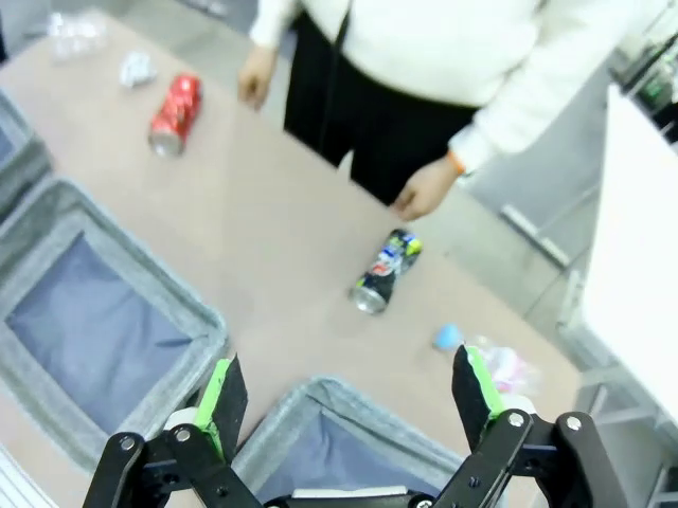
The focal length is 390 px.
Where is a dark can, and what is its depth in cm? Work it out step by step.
Pixel: (386, 271)
Edges: (360, 309), (413, 234)
Apparent size = √((413 - 360)² + (309 - 234)²) = 92 px
Real size ≈ 12.0 cm
Distance from the camera = focal length × real size / apparent size = 390 × 12.0 / 92 = 50.9 cm
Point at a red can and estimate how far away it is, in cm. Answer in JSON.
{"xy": [174, 111], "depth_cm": 48.9}
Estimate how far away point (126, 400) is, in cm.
37.1
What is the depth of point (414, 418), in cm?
45.6
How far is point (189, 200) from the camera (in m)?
0.490
